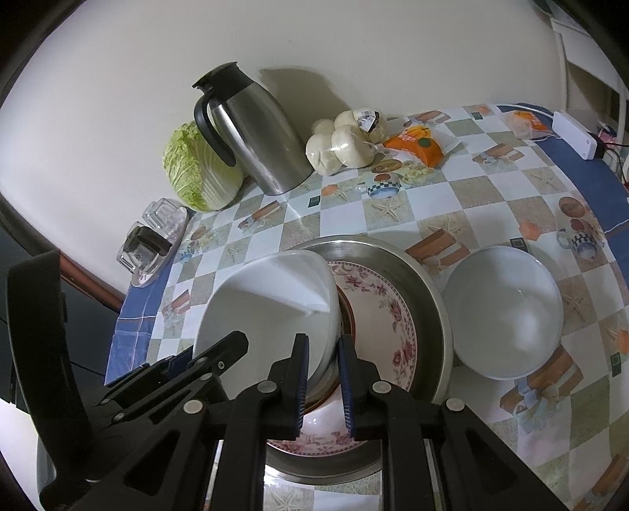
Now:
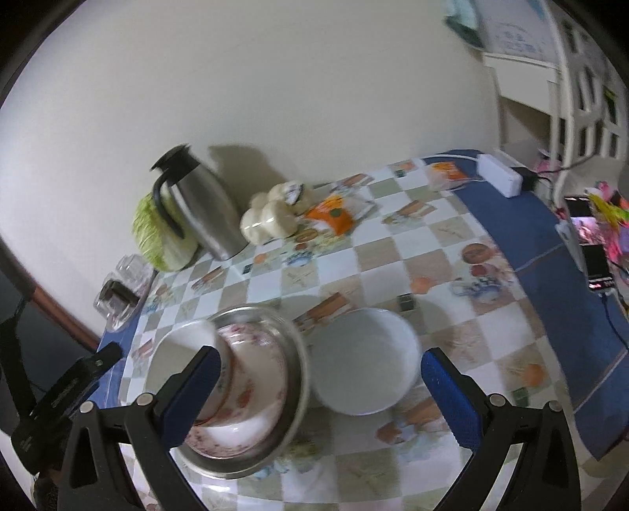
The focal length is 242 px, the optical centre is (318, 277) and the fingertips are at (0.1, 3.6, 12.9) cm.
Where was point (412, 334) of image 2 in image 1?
[552, 278]
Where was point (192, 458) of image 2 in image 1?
[270, 457]
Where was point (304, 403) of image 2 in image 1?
[446, 365]
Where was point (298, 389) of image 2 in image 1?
[436, 348]
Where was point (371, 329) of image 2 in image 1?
[508, 269]
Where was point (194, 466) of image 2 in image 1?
[272, 468]
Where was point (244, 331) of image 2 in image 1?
[336, 271]
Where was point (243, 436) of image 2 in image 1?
[340, 419]
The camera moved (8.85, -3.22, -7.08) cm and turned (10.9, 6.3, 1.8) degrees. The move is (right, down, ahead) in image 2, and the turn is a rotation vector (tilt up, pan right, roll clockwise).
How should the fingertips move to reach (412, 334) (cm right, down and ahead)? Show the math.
Same point in image 1: (552, 278)
Lens distortion: too large to triangulate
Depth by eye ≈ 22.0 cm
Right of the camera ≈ 9.2 cm
Down from the camera ≈ 5.6 cm
Offset = (right, down, depth) - fingertips = (9.2, 5.6, 22.0) - (0.1, 3.6, 12.9) = (9.1, 2.0, 9.1) cm
Would the fingertips close on that exact spot? no
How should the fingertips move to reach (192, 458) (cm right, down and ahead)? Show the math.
Same point in image 1: (270, 457)
Lens distortion: too large to triangulate
Depth by eye ≈ 19.2 cm
Right of the camera ≈ -14.6 cm
Down from the camera ≈ 21.0 cm
Offset = (right, down, depth) - fingertips = (-14.6, 21.0, 19.2) - (0.1, 3.6, 12.9) = (-14.7, 17.4, 6.3) cm
Would the fingertips close on that exact spot? no
